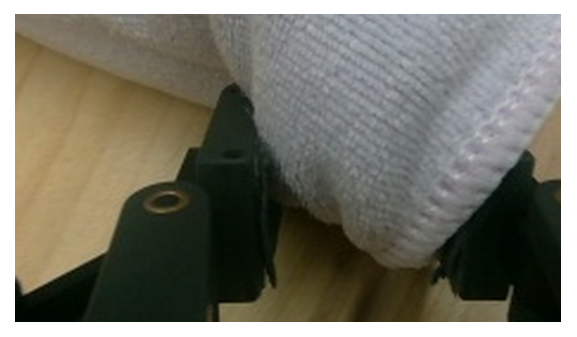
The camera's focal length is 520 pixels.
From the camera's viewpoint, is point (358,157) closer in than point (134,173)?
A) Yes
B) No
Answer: A
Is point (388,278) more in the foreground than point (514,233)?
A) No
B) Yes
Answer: A
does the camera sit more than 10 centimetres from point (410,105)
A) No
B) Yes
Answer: A
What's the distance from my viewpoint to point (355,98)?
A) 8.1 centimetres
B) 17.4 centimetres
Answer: A
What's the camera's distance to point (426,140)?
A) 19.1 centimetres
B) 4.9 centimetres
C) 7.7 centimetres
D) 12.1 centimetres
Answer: C
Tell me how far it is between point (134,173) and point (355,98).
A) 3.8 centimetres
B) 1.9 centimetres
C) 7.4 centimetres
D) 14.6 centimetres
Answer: C
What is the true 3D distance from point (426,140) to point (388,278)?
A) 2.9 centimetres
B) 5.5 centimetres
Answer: B
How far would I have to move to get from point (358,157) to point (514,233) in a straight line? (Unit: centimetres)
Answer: 2.7 centimetres
